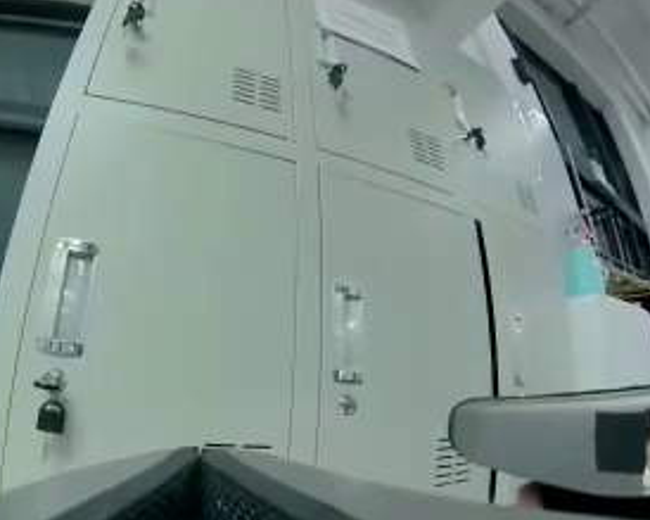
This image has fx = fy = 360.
how about the spot at pixel (276, 143), is it farther than 20 cm from the camera
Yes or no? -> Yes
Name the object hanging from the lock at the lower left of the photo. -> A key with a black head
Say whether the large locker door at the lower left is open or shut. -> The large locker door at the lower left is shut.
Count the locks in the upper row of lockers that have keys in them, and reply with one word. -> Three
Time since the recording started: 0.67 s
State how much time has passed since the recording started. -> 0.67 s have passed since the recording started.
